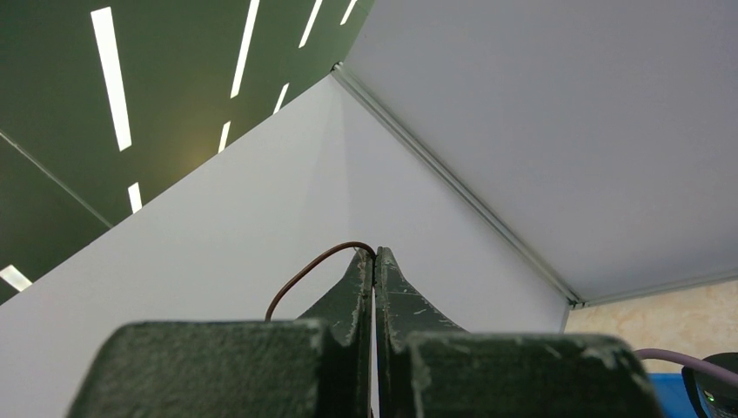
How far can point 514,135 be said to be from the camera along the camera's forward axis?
0.879 metres

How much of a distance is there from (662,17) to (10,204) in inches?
118.84

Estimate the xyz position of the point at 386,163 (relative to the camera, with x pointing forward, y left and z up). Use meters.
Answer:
(0.996, -0.031, 0.121)

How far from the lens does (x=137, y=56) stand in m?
2.177

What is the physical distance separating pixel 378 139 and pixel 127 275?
649 millimetres

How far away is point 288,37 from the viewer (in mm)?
3155

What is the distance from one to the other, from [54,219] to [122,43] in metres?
1.271

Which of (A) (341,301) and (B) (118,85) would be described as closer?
(A) (341,301)

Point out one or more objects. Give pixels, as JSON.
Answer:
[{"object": "cable", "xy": [305, 272]}]

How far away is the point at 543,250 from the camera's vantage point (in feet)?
3.448

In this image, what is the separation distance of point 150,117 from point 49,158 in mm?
628

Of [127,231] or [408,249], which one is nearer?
[127,231]

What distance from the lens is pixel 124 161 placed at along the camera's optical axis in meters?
2.623

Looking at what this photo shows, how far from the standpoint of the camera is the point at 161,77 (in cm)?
240.7

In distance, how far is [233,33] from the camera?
264.9 cm

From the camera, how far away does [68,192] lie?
2349mm

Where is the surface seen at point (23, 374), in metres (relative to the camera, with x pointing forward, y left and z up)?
(0.536, 0.506, -0.237)

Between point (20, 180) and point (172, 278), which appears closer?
point (172, 278)
